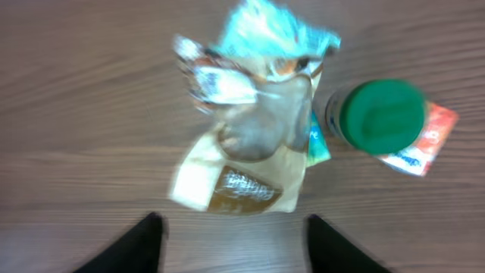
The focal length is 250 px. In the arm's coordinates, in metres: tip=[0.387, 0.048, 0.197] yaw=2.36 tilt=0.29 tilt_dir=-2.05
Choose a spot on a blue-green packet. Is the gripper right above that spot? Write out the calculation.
Blue-green packet: pixel (319, 155)
Spot straight below the gripper: (255, 143)
Error right in the picture ~ 0.068 m
Error up in the picture ~ -0.010 m
Picture right, in the arm's axes = (cos(yaw), sin(yaw)) = (cos(2.36), sin(2.36)) = (-0.710, 0.704)
Picture up, in the arm's axes = (-sin(yaw), cos(yaw)) = (-0.704, -0.710)
Move = error right * picture right + error up * picture up = 0.068 * (-0.710, 0.704) + (-0.010) * (-0.704, -0.710) = (-0.041, 0.055) m
Target = tip + move = (0.387, 0.048) + (-0.041, 0.055) = (0.346, 0.103) m
Distance to move = sqrt((-0.041)**2 + 0.055**2) = 0.069 m
Lined up (within 0.02 m)? 0.069 >= 0.02, so no
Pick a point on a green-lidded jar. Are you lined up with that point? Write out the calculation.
Green-lidded jar: pixel (376, 113)
Spot straight below the gripper: (255, 143)
Error right in the picture ~ 0.098 m
Error up in the picture ~ 0.039 m
Picture right, in the arm's axes = (cos(yaw), sin(yaw)) = (cos(2.36), sin(2.36)) = (-0.710, 0.704)
Picture up, in the arm's axes = (-sin(yaw), cos(yaw)) = (-0.704, -0.710)
Move = error right * picture right + error up * picture up = 0.098 * (-0.710, 0.704) + 0.039 * (-0.704, -0.710) = (-0.097, 0.041) m
Target = tip + move = (0.387, 0.048) + (-0.097, 0.041) = (0.290, 0.089) m
Distance to move = sqrt((-0.097)**2 + 0.041**2) = 0.105 m
Lined up (within 0.02 m)? 0.105 >= 0.02, so no
